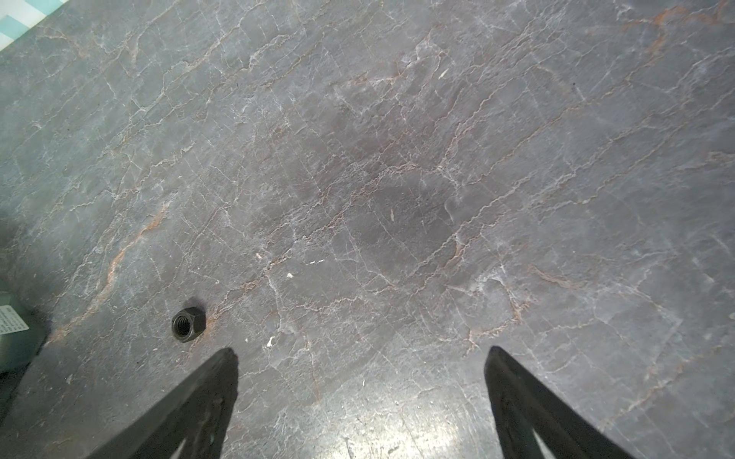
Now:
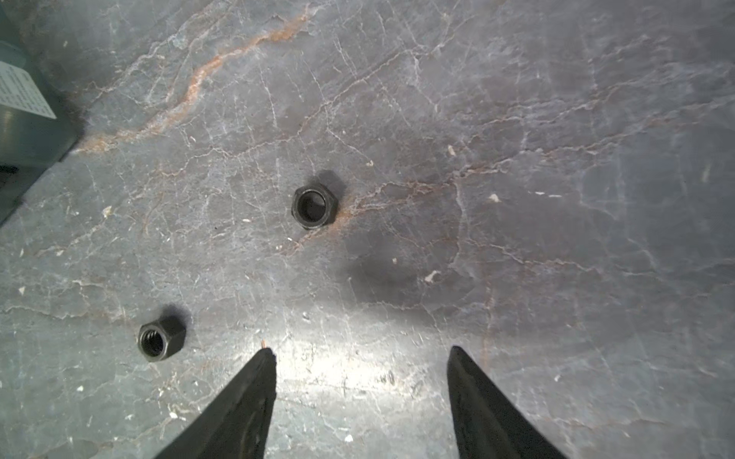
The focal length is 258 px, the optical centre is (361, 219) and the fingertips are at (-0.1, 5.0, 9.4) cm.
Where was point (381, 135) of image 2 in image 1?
[219, 262]
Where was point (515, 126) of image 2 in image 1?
[287, 228]
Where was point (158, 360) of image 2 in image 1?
out of view
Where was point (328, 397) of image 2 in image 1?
out of view
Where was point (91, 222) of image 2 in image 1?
[61, 391]
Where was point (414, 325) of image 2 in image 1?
[269, 382]
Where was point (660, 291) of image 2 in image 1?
[398, 296]
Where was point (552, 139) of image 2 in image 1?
[308, 227]
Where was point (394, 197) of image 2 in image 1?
[236, 298]
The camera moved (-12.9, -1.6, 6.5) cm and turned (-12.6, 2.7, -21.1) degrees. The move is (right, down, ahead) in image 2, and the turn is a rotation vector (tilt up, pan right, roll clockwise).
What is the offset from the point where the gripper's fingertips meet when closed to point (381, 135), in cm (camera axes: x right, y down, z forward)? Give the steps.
Same point in image 1: (219, 262)
Lens distortion: small
Corrected for the turn = (219, 262) rotated by (12.6, -2.7, 21.1) degrees = (206, 148)
Shift in x = 206 - 381 = -175 px
Pixels from centre = 206 - 361 = -155 px
Depth = (focal length * move right - pixels from centre * move ahead) / shift = (258 * (-12.9) - (-155) * 6.5) / (-175) = (-3328.2 - (-1007.5)) / (-175) = -2320.7 / (-175) = 13.3 cm
Right of the camera: about 1.1 cm
Down from the camera: about -4.0 cm
From the fingertips = (right, down, depth) - fingertips = (1.1, -4.0, 13.3) - (-0.1, 5.0, 9.4) = (1.2, -9.0, 3.9) cm
Is that point where the fingertips would close? no
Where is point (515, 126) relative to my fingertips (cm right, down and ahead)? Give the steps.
Same point in image 1: (287, 228)
Lens distortion: small
Corrected for the turn = (287, 228) rotated by (12.6, -2.7, 21.1) degrees = (284, 141)
Shift in x = 284 - 515 = -231 px
Pixels from centre = 284 - 361 = -77 px
Depth = (focal length * move right - pixels from centre * move ahead) / shift = (258 * (-12.9) - (-77) * 6.5) / (-231) = (-3328.2 - (-500.5)) / (-231) = -2827.7 / (-231) = 12.2 cm
Right of the camera: about 7.3 cm
Down from the camera: about -4.2 cm
From the fingertips = (right, down, depth) - fingertips = (7.3, -4.2, 12.2) - (-0.1, 5.0, 9.4) = (7.4, -9.2, 2.8) cm
Is that point where the fingertips would close? no
